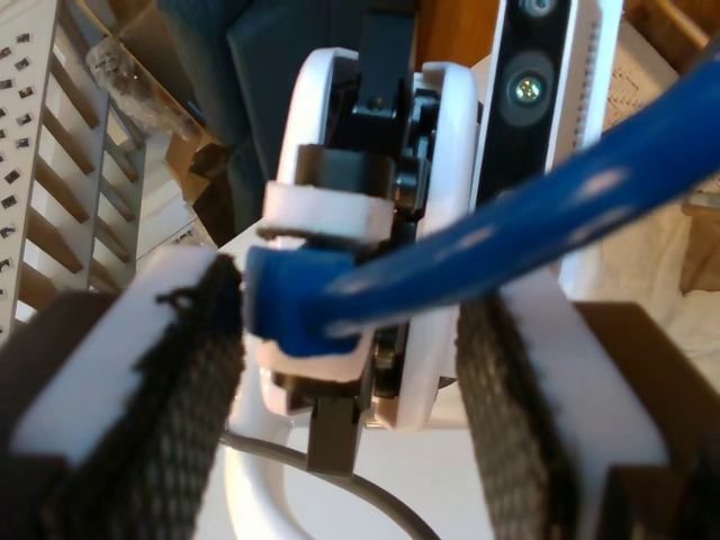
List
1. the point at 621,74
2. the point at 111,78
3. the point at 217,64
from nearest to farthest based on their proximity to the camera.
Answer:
the point at 621,74
the point at 217,64
the point at 111,78

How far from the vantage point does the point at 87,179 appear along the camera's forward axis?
4.265 m

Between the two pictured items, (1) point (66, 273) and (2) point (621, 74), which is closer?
(2) point (621, 74)

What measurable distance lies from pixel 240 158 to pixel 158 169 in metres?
2.392

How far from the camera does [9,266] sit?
3437 millimetres

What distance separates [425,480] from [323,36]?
4.596 feet

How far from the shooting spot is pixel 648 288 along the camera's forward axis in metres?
1.440

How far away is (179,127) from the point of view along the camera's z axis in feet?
11.582

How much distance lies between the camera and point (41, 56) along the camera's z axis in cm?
349.6

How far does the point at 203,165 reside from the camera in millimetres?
3828

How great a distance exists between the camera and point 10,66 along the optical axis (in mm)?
3481

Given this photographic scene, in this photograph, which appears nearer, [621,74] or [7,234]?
[621,74]

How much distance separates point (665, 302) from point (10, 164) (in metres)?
3.278

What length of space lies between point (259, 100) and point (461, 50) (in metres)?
0.737

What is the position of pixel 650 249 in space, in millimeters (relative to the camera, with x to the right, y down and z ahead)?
(592, -39, 1447)

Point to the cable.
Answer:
[506,242]

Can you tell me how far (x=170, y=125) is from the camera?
3.555 meters

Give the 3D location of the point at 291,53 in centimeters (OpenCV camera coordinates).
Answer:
(-23.0, -64.5, 207.3)
